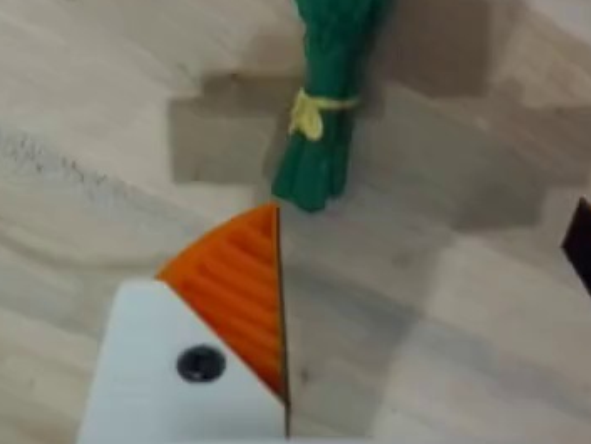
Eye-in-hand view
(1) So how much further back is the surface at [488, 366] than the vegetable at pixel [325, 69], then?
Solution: 3.5 in.
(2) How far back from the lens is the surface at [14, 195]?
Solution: 9.9 in.
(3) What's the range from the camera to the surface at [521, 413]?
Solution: 12.5 in.
